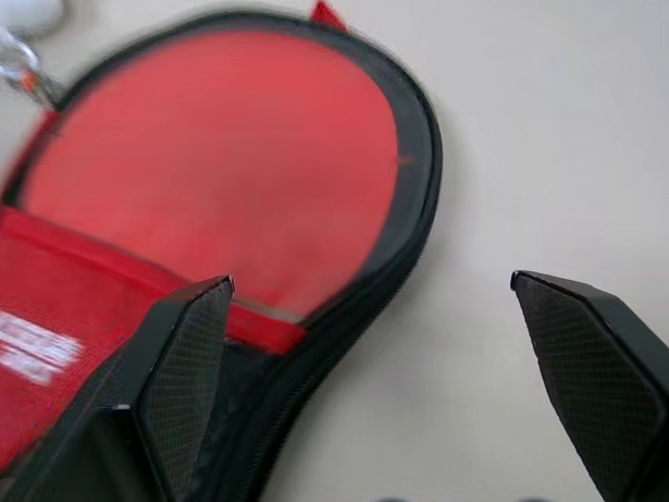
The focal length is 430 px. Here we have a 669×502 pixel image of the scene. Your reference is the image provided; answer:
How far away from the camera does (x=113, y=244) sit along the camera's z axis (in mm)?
177

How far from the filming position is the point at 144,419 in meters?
0.059

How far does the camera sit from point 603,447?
0.071 m

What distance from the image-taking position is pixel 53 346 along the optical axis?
0.488ft

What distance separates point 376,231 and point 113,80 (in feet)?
0.537

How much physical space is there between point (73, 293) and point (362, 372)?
0.372 ft

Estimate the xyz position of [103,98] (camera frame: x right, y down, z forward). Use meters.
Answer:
(-0.119, -0.079, 0.218)

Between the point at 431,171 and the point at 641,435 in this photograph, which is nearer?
the point at 641,435

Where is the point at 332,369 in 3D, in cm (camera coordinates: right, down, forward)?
(-0.1, 4.4, 16.0)

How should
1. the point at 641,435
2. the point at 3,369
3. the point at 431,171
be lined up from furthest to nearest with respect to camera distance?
1. the point at 431,171
2. the point at 3,369
3. the point at 641,435

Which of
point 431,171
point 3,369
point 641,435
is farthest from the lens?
point 431,171

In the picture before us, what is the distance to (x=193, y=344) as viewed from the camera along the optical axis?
0.076m

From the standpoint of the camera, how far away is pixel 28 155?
202 millimetres

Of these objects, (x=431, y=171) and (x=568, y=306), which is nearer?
(x=568, y=306)

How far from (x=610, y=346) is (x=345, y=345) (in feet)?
0.341

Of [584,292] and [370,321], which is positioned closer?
[584,292]

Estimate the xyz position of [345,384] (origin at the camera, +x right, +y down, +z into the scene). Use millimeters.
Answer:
(4, 50, 160)

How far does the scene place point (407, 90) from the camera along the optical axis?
0.219 meters

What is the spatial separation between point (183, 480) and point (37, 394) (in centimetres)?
10.4

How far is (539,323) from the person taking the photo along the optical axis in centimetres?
9.4

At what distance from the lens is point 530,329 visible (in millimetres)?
99

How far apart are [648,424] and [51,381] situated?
0.539 ft
